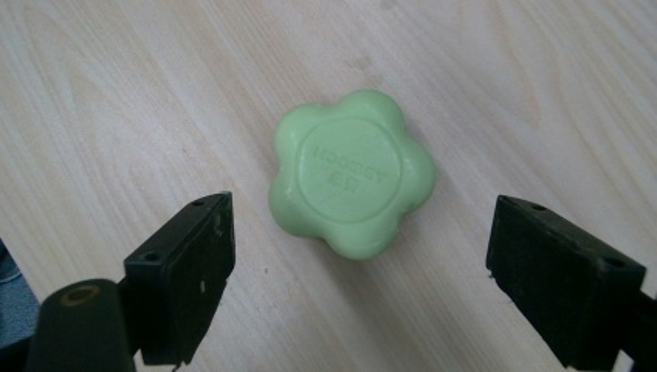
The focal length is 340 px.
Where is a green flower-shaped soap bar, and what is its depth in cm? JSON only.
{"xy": [354, 180], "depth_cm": 11.9}
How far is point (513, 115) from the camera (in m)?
0.153
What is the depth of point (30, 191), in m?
0.160
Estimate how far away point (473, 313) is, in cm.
14.9
